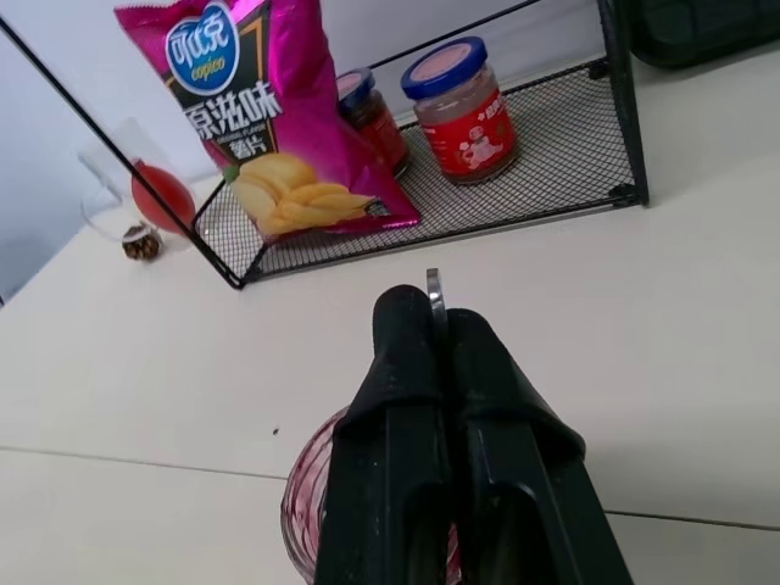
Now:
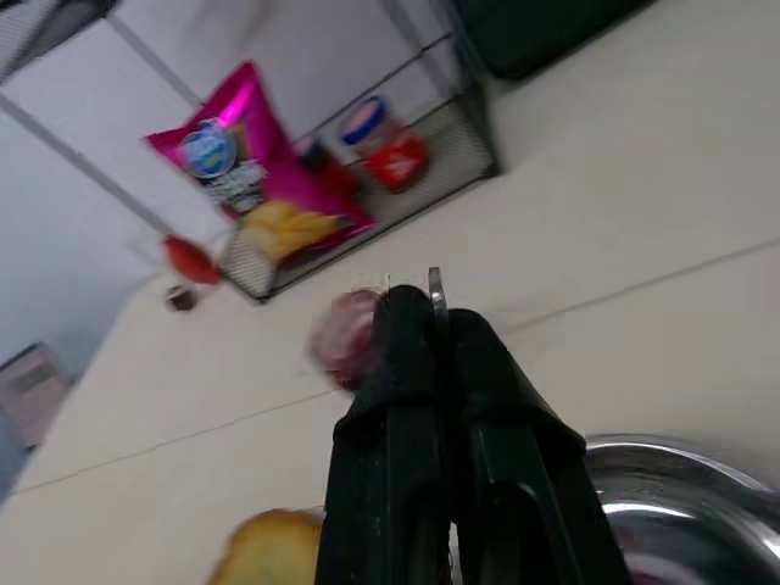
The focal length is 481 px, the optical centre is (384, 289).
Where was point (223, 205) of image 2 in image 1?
[210, 141]
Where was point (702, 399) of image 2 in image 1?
out of view
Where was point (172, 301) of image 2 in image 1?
[130, 245]
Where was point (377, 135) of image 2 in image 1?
[455, 96]
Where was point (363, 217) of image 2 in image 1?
[407, 209]
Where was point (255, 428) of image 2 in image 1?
[173, 495]
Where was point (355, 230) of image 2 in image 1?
[390, 224]
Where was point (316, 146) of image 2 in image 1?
[363, 90]
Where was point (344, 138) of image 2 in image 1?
[406, 88]
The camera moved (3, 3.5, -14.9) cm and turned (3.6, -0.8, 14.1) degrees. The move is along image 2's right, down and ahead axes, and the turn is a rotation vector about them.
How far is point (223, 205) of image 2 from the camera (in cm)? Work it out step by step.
Same point in image 1: (210, 141)
Lens distortion: small
Without the rotation = (210, 141) rotated by (-3.6, 0.8, -14.1) degrees = (193, 219)
Disparity in x = 193 - 223 = -30 px
Pixels from centre = 193 - 384 = -191 px
Depth = (focal length · move right - pixels from centre · move ahead) / disparity = (481 · 3 - (-191) · (-14.9)) / (-30) = (1443 - 2845.9) / (-30) = -1402.9 / (-30) = 46.8 cm
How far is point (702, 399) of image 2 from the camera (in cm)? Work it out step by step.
Same point in image 1: out of view, so can't triangulate
Depth ≈ 20.2 cm
